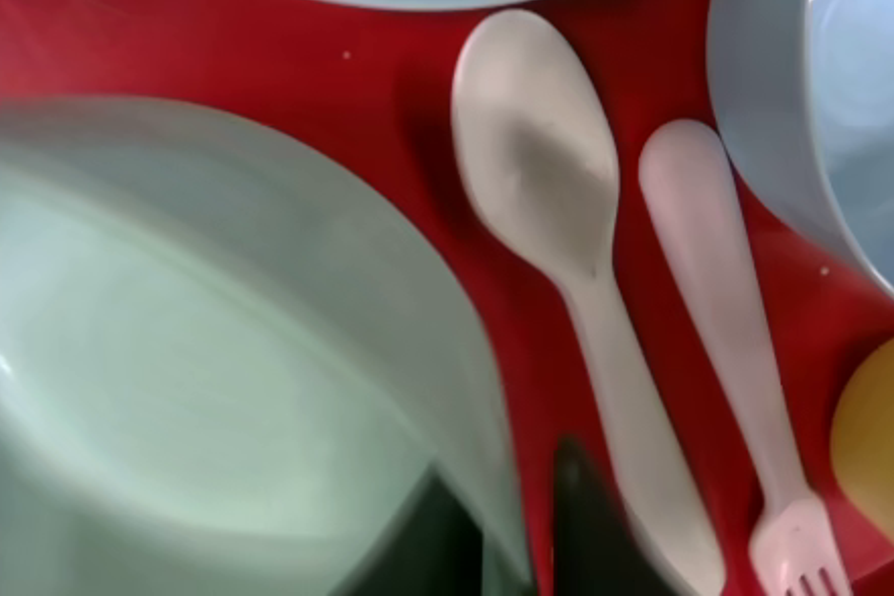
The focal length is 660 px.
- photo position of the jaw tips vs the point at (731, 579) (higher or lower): higher
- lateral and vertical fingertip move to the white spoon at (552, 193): 0.007 meters to the right, then 0.018 meters up
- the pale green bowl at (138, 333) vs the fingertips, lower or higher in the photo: higher
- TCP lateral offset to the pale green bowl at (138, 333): 0.072 meters to the left
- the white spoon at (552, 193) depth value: 0.141 meters
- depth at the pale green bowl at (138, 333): 0.125 meters
